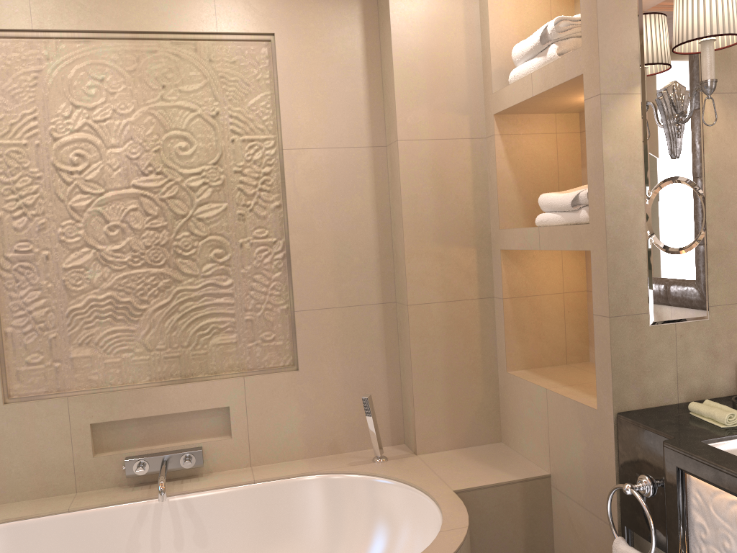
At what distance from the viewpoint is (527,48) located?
2.21 m

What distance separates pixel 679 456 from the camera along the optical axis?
155cm

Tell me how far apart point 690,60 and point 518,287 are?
3.31ft

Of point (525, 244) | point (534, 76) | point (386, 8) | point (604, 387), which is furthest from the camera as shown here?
point (386, 8)

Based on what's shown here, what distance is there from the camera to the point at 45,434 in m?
2.33

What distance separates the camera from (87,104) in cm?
234

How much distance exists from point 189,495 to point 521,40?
213cm

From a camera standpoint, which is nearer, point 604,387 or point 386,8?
point 604,387

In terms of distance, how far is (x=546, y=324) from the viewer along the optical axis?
257 cm

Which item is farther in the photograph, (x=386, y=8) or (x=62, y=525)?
(x=386, y=8)

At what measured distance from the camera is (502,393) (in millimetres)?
2591

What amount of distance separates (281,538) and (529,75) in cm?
187

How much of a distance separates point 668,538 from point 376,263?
4.70ft

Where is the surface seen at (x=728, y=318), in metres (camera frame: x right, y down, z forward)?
(1.10, 0.13, 1.96)

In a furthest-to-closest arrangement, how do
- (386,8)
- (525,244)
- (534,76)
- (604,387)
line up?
(386,8) > (525,244) > (534,76) > (604,387)

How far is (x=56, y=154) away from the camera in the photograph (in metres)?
2.32

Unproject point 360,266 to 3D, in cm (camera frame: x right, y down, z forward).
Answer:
(-3, -4, 260)

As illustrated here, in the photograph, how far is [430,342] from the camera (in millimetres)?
2532

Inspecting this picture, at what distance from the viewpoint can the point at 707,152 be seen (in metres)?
1.91

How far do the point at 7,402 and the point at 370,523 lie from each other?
4.55ft

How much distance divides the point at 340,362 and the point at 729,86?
1.66m

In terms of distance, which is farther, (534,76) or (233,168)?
(233,168)

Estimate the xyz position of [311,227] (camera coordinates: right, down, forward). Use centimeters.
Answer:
(-23, -20, 254)
